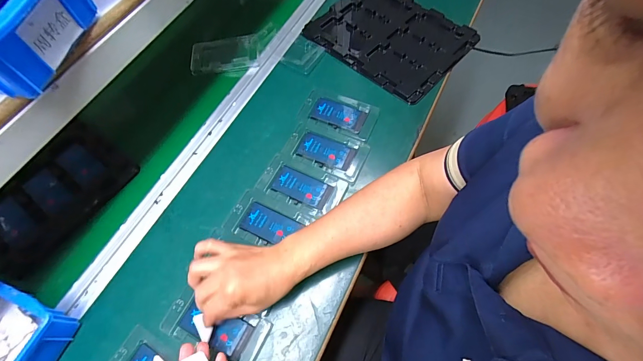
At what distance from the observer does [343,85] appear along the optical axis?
575 millimetres

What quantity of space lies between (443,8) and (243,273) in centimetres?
71.5

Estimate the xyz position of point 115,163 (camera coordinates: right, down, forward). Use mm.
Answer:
(-331, -27, 516)

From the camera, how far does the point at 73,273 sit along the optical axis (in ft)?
1.485

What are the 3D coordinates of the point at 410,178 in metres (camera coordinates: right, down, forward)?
(0.116, -0.003, 0.420)

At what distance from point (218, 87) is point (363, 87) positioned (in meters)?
0.281

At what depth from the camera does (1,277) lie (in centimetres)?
44.8

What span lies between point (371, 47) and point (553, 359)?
558mm

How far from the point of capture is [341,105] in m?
0.549

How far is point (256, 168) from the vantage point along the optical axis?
1.642ft

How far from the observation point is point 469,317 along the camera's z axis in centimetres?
23.5

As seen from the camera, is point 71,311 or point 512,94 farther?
point 512,94

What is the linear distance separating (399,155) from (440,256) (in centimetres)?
23.7

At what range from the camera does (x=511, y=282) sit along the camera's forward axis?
240mm

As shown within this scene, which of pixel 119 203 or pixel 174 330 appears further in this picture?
pixel 119 203

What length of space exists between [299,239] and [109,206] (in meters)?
0.320

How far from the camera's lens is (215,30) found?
1.108 meters

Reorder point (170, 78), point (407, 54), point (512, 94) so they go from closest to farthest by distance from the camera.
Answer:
1. point (407, 54)
2. point (170, 78)
3. point (512, 94)

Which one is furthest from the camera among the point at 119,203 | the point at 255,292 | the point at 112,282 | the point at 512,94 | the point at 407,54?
the point at 512,94

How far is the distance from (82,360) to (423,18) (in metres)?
0.774

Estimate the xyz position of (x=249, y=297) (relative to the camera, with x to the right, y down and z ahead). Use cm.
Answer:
(-7.9, 12.9, 35.2)

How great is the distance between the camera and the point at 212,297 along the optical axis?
0.359m

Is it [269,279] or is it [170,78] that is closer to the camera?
[269,279]
